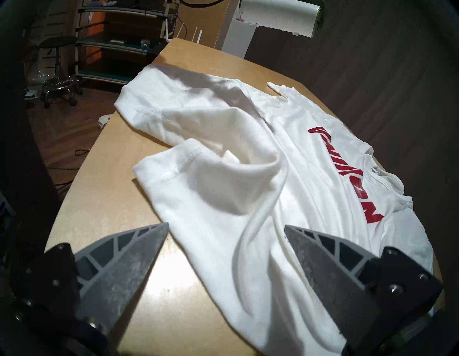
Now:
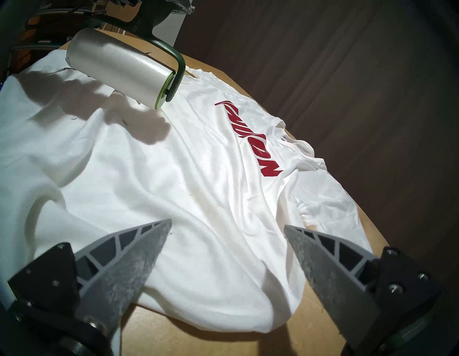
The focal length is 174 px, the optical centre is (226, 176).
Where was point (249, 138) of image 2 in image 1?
[350, 177]
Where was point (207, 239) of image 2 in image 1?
hidden
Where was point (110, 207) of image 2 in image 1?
[258, 269]
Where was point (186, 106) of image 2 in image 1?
[287, 137]
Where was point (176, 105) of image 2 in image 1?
[279, 136]
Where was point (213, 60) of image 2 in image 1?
[283, 66]
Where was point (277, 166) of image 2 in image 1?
[374, 208]
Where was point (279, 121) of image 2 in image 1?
[368, 148]
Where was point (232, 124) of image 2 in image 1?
[331, 158]
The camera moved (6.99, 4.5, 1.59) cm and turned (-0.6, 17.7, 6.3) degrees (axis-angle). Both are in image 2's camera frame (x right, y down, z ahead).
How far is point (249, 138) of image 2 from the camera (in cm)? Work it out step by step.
Same point in image 1: (350, 177)
Lens distortion: too large to triangulate
Estimated depth ≈ 29.3 cm
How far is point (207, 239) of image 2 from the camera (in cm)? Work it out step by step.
Same point in image 1: hidden, so can't triangulate
Estimated depth ≈ 12.5 cm
